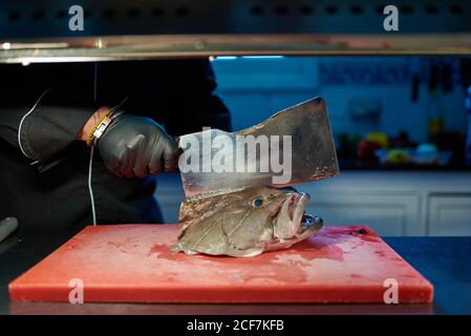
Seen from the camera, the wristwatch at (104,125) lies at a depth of 1192mm.
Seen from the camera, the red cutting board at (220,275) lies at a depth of 1028mm.
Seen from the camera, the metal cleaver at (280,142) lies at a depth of 1131mm.
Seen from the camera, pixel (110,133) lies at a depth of 1176mm.
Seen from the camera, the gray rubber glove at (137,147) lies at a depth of 1158mm.
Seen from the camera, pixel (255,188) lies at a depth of 1156mm.
